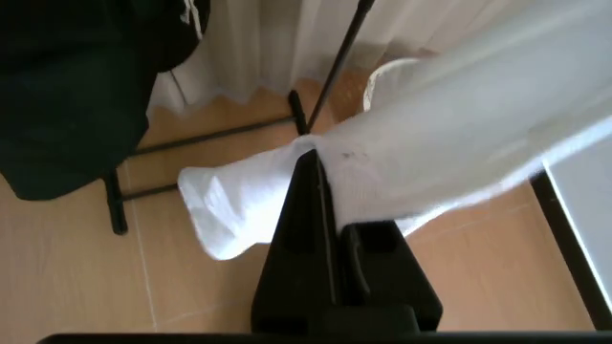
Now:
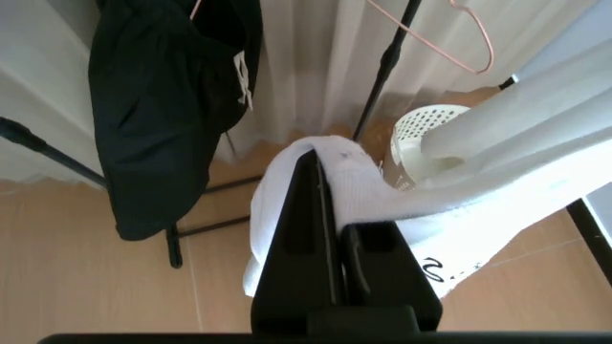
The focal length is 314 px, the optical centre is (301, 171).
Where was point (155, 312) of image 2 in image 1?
[95, 285]
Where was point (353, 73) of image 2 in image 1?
[324, 16]
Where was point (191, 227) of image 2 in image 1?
[136, 189]
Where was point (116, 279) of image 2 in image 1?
[45, 249]
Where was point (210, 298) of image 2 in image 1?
[161, 268]
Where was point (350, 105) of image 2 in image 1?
[319, 57]
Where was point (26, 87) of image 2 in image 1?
out of view
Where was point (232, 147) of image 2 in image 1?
[183, 97]
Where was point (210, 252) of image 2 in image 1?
[160, 218]
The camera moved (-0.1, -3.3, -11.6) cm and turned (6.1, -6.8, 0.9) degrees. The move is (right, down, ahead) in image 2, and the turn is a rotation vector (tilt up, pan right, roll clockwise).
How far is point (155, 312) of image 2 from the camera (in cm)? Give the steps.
Match in image 1: (95, 285)
Lens distortion: small
Without the rotation = (95, 285) rotated by (-6.1, 6.8, -0.9) degrees = (139, 318)
Disparity in x = 139 - 155 = -16 px
Pixels from centre = 139 - 301 = -162 px
Depth = (focal length × move right - pixels from centre × move ahead) / disparity = (314 × (-0.1) - (-162) × (-11.6)) / (-16) = (-31.4 - 1879.2) / (-16) = -1910.6 / (-16) = 119.4 cm
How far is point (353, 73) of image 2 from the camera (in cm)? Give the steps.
Match in image 1: (324, 16)
Lens distortion: small
Without the rotation = (324, 16) rotated by (-6.1, 6.8, -0.9) degrees = (358, 53)
Disparity in y = 53 - 73 = -20 px
Pixels from centre = 53 - 171 = -118 px
Depth = (focal length × move down - pixels from centre × move ahead) / disparity = (314 × (-3.3) - (-118) × (-11.6)) / (-20) = (-1036.2 - 1368.8) / (-20) = -2405 / (-20) = 120.2 cm
